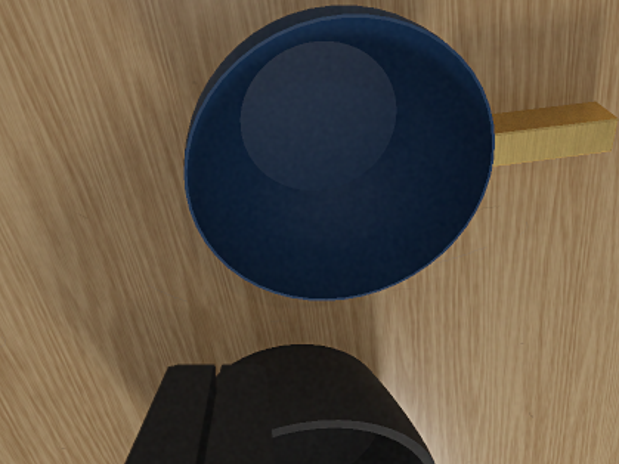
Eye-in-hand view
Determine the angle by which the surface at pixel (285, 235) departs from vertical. ~30°
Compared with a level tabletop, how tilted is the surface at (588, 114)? ~89°
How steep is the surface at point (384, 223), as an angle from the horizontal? ~61°
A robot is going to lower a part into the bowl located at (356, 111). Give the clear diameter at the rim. ~11.0 cm
